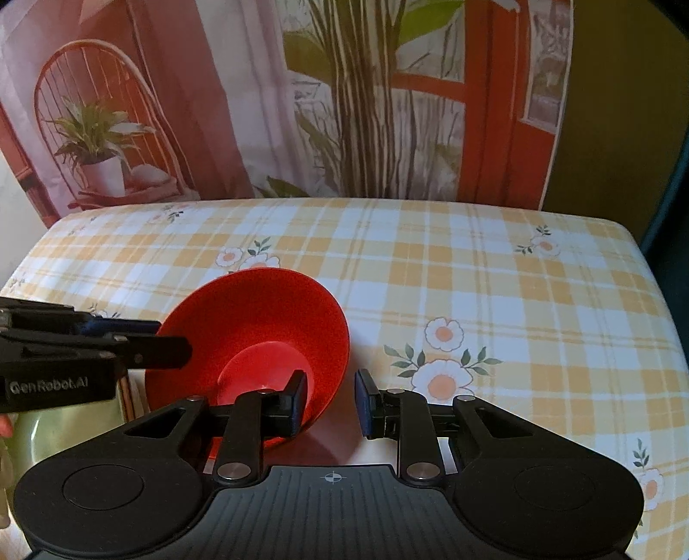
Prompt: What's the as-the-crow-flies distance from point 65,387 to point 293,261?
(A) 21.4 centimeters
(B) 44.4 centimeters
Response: (A)

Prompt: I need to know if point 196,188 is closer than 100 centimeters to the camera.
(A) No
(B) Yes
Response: (B)

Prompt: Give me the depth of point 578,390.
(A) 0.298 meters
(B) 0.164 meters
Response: (B)

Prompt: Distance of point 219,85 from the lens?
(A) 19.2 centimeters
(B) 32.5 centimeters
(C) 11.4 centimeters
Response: (B)

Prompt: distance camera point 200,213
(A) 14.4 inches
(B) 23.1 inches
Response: (A)

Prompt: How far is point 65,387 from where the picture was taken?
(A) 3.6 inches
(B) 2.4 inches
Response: (A)

